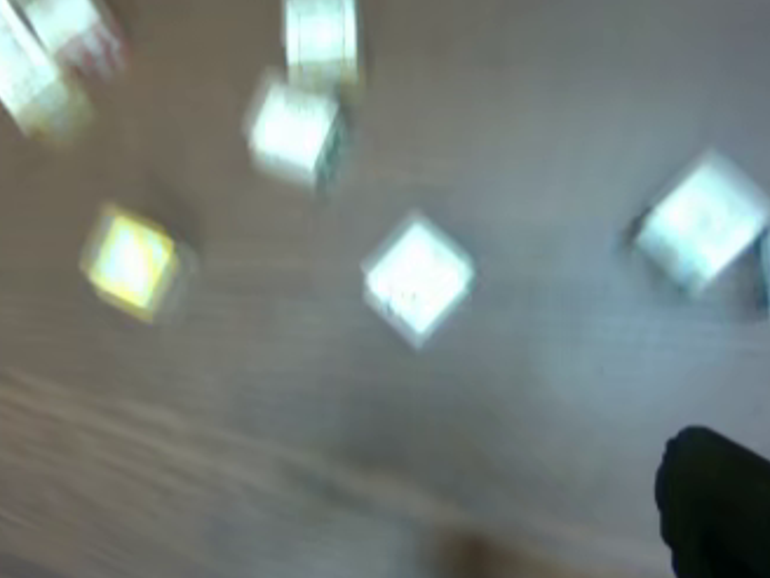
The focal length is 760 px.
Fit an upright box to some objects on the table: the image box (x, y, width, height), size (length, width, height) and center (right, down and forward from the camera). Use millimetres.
1. white cube: [362, 214, 112, 134]; [41, 41, 30]; [11, -6, 302] mm
2. white cube: [246, 70, 97, 118]; [55, 39, 31]; [-41, -68, 315] mm
3. yellow cube: [82, 204, 101, 118]; [55, 40, 31]; [-112, -11, 318] mm

